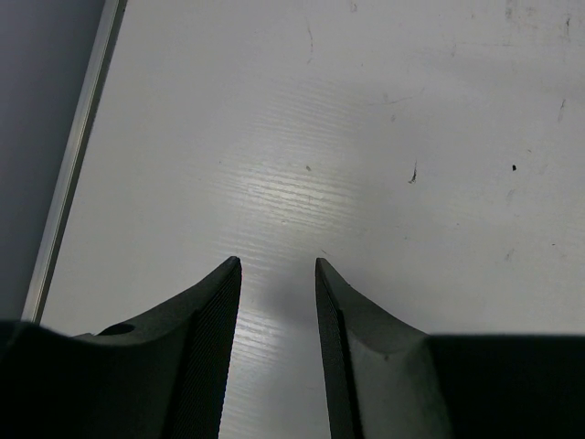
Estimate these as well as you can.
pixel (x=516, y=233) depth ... 22.9 centimetres
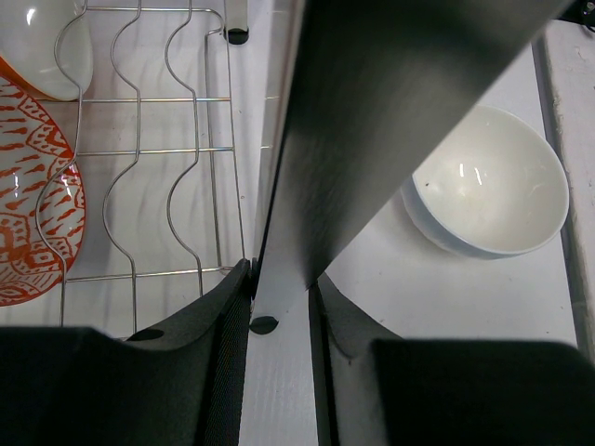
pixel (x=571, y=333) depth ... 29.1 centimetres
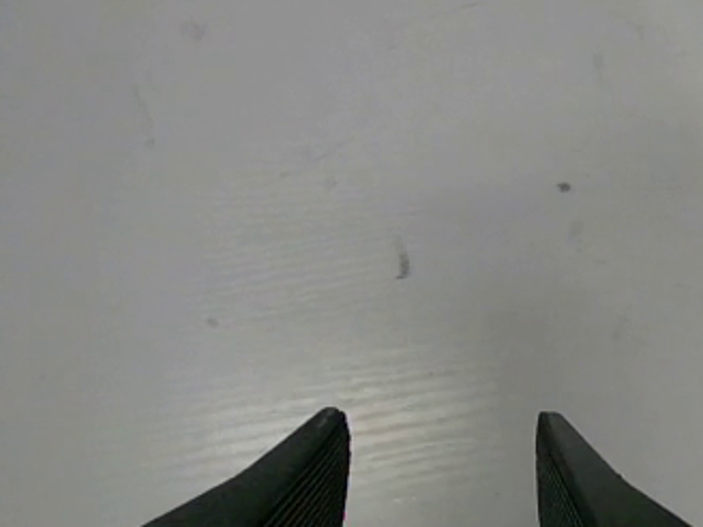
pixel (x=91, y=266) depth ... 31.2 centimetres
